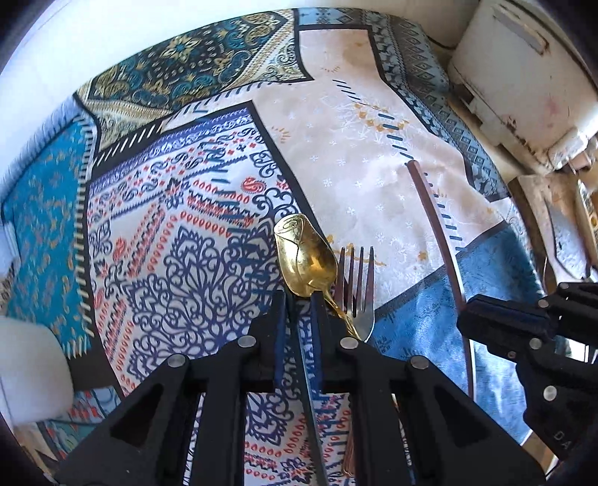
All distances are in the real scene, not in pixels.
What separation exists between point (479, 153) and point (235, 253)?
275 millimetres

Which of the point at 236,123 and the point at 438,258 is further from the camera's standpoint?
the point at 236,123

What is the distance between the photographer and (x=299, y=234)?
12.7 centimetres

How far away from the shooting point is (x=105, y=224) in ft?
0.421

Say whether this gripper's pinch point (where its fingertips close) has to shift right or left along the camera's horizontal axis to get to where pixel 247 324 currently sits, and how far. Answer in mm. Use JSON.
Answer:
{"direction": "left", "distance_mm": 29}

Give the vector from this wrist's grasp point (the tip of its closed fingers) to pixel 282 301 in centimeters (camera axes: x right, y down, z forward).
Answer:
(-0.8, -0.5, -2.3)

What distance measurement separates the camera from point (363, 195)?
0.150 metres

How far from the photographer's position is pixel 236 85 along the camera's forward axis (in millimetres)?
181

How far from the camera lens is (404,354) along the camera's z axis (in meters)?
0.120

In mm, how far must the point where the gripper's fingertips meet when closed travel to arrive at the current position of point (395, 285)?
61

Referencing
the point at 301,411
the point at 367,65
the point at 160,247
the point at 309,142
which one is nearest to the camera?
the point at 301,411

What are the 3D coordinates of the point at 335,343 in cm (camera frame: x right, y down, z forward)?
(1.3, 3.8, 7.9)

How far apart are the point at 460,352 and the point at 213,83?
323 millimetres

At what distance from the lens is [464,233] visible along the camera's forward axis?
151 millimetres

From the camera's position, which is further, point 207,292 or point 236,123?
point 236,123

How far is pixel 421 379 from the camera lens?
0.057m

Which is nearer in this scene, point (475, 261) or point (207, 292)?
point (207, 292)

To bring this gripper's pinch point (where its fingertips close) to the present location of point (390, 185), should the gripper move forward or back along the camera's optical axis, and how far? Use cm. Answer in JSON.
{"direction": "forward", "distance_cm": 2.6}

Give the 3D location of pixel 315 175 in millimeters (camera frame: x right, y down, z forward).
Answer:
(10, -44, 151)

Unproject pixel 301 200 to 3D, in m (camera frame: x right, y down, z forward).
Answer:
(0.001, -0.026, 0.144)

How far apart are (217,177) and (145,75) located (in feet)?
0.497

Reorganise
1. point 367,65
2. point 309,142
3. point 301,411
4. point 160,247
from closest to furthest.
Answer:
point 301,411 < point 160,247 < point 309,142 < point 367,65

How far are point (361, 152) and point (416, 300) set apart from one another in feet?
0.374

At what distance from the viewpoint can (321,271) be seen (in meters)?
0.124

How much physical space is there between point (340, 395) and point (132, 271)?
0.493ft

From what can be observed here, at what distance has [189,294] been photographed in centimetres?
12.2

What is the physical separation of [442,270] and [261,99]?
19.8 cm
